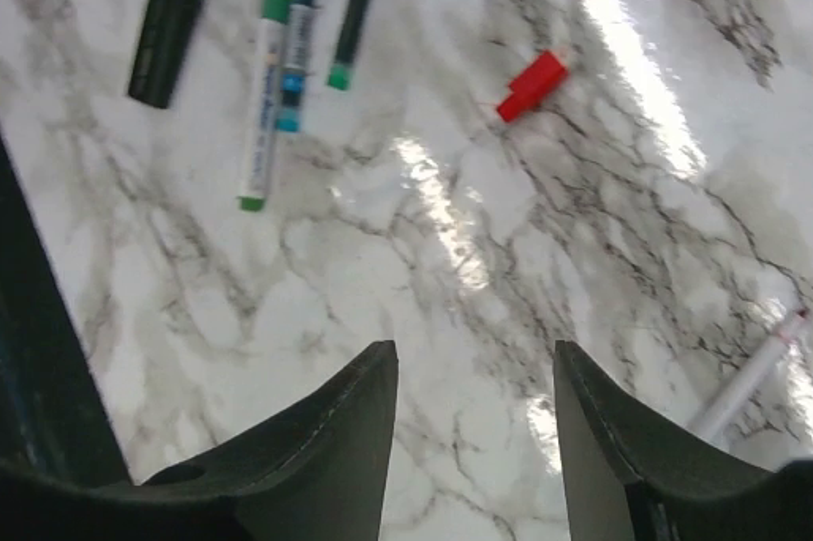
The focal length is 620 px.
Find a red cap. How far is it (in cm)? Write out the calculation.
Position in the image: (546, 71)
Edge pixels: (500, 114), (559, 61)
Size in pixels = √((559 - 500)² + (114 - 61)²) = 79 px
Physical size ≈ 3.2 cm
Distance = focal length × physical size / size in pixels = 620 × 3.2 / 79 = 25.1 cm
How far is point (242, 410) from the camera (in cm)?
32.0
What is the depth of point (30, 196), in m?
0.357
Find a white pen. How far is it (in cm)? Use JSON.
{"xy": [261, 116], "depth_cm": 30.0}
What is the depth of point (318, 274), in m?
0.304
